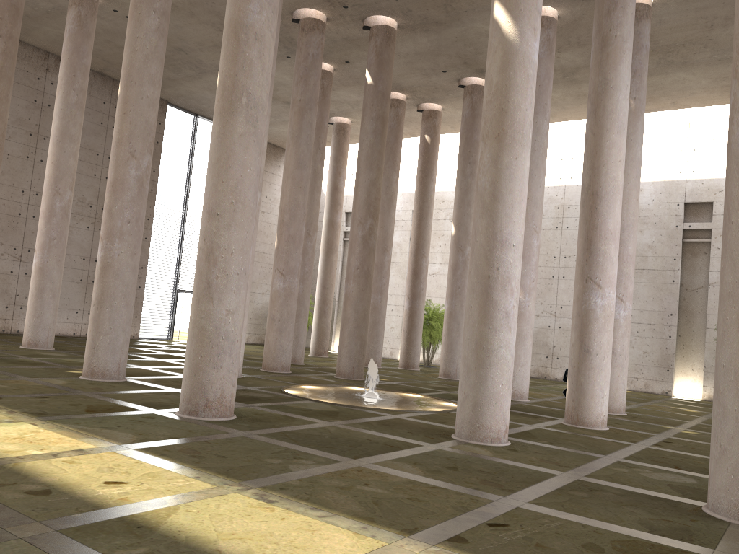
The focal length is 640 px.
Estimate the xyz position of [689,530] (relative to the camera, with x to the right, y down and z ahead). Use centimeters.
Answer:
(291, 231, 582)

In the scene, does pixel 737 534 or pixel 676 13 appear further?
pixel 676 13

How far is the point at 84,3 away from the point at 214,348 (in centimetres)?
1433

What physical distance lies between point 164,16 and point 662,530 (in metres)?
12.6

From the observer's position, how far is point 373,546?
4.60 meters

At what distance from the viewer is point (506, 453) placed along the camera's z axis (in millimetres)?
8815

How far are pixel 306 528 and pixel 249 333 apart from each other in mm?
28414

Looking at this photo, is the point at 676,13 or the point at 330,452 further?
the point at 676,13

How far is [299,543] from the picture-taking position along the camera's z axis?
14.8ft

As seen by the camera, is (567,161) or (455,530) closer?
(455,530)

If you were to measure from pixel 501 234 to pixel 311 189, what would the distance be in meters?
13.3

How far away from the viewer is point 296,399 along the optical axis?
40.9ft

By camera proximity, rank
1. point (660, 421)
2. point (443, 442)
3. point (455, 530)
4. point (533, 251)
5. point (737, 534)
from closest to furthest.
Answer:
point (455, 530), point (737, 534), point (443, 442), point (660, 421), point (533, 251)

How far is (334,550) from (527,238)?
13.4 metres

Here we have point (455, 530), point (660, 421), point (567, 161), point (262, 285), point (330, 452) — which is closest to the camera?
point (455, 530)

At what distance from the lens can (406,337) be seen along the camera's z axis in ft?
81.3

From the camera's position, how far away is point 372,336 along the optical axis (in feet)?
78.4

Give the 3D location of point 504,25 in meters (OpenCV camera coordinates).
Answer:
(2.08, -3.89, 9.90)

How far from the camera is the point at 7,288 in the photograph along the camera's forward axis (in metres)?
22.9

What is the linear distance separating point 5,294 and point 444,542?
2260 cm

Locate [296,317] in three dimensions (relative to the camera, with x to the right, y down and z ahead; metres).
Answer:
(-2.47, 1.39, 21.75)

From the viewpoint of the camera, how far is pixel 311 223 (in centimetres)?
2205

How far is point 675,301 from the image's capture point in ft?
79.3
